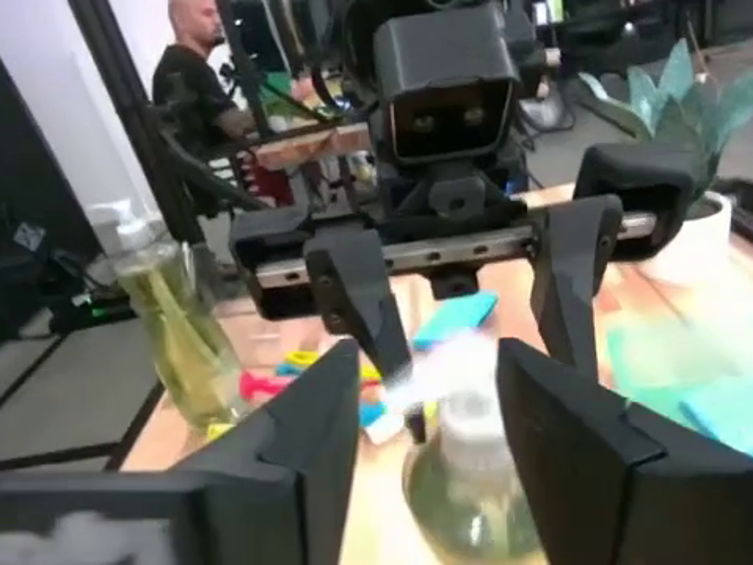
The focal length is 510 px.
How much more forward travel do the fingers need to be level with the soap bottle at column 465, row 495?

2.9cm

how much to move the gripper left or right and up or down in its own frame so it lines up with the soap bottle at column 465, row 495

right: 1.2cm and down: 6.2cm

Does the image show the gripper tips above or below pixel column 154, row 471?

above

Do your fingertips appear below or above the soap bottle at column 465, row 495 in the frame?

above

